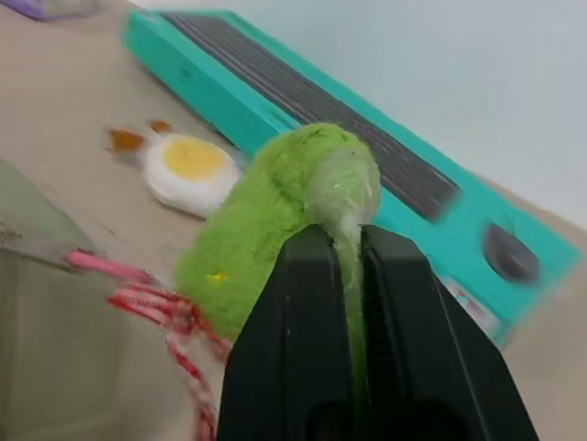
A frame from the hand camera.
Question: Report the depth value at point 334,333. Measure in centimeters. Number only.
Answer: 6.6

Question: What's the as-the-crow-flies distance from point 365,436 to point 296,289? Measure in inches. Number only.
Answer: 0.9

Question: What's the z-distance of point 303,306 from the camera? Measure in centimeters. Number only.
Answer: 6.9

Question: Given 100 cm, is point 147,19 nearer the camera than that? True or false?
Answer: True.

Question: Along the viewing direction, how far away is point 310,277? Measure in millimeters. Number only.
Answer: 74

